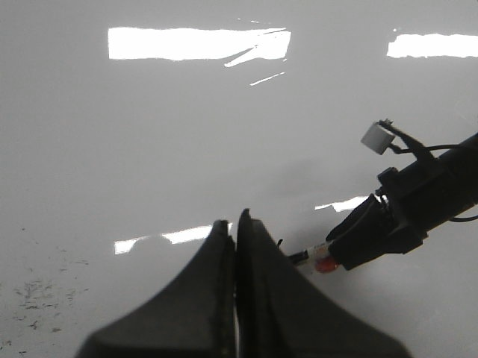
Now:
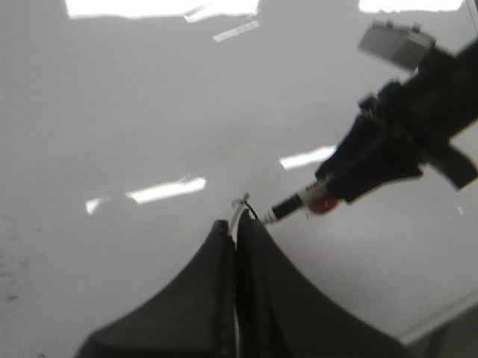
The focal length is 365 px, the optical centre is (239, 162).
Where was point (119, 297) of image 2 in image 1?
hidden
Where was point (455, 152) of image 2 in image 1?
moved
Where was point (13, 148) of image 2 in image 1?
[65, 185]
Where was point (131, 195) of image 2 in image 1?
[166, 235]
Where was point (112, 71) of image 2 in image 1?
[156, 115]
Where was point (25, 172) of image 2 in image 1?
[74, 208]
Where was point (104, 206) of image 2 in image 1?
[142, 244]
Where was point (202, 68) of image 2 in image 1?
[239, 113]
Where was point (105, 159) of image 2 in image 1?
[147, 198]
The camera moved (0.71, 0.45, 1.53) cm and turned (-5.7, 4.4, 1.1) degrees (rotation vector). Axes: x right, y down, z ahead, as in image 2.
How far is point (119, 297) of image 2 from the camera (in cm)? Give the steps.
In image 1: hidden, so can't triangulate
Depth ≈ 37.0 cm
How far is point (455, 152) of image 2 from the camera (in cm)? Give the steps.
In image 1: it moved, so can't triangulate
Depth ≈ 25.4 cm
